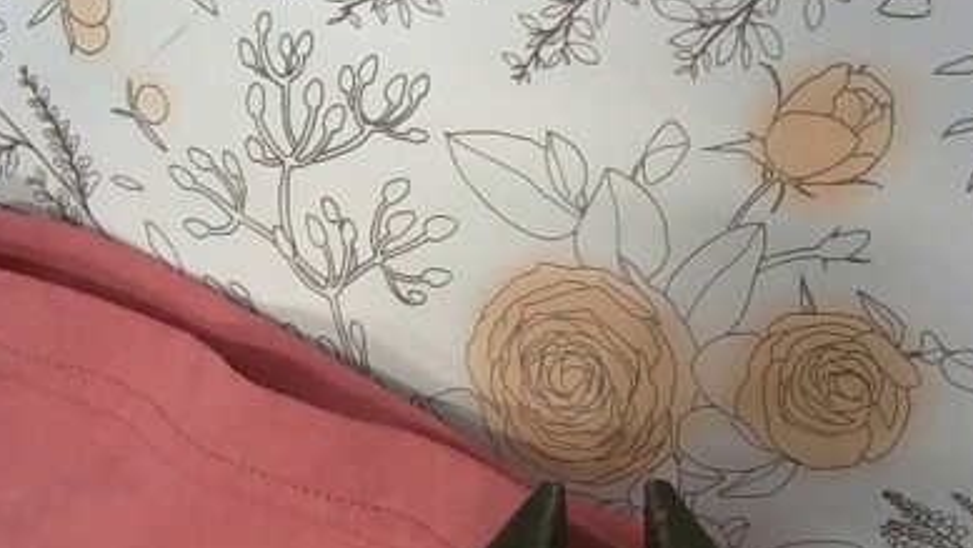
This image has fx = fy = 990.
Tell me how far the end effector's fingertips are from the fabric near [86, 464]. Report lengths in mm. Estimated at 105 millimeters.
